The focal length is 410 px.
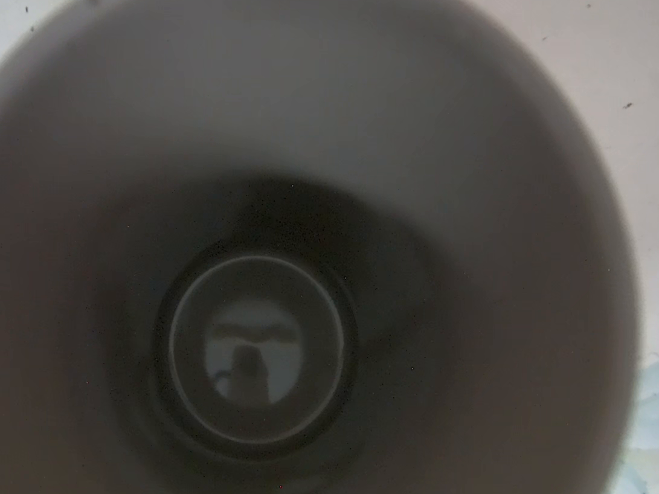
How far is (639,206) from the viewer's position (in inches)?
8.21

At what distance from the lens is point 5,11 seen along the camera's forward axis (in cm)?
17.1

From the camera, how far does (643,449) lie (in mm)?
190

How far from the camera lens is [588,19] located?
219 mm

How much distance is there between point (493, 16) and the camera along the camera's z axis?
21.1cm

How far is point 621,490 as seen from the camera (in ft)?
0.608

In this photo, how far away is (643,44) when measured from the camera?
0.726 feet

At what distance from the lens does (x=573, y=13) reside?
0.218m

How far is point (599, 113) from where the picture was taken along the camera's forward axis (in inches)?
8.35
